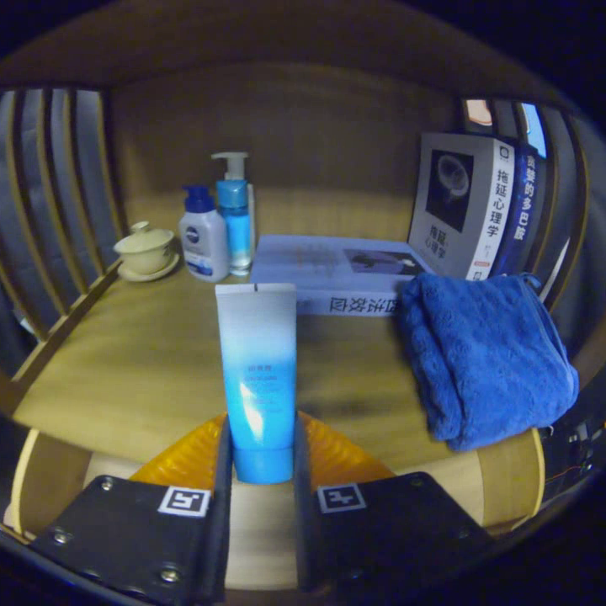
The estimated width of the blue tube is 3.2 centimetres.
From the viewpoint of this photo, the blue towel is 14.6 centimetres away.
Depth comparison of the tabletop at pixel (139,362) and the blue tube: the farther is the tabletop.
